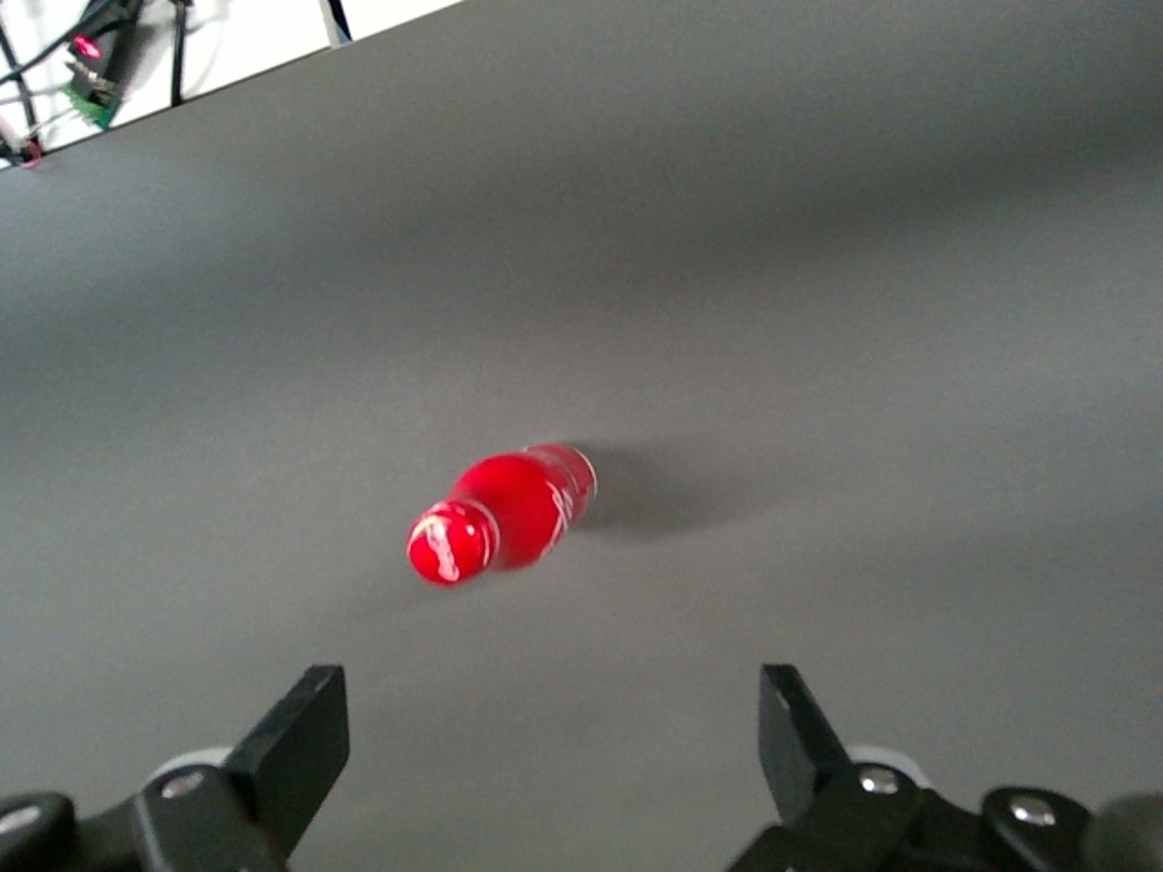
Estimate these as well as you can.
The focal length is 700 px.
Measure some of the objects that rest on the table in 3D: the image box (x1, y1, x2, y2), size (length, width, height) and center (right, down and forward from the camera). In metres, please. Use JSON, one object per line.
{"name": "red bottle", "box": [407, 443, 596, 587], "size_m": [0.044, 0.042, 0.177], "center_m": [-0.023, 0.028, 0.324]}

